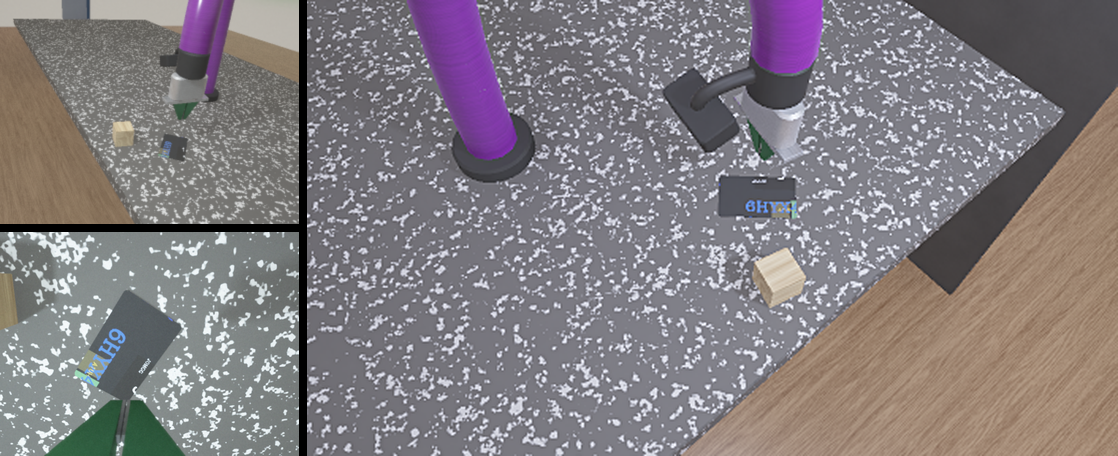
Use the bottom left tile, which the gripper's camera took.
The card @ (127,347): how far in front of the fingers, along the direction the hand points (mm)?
67

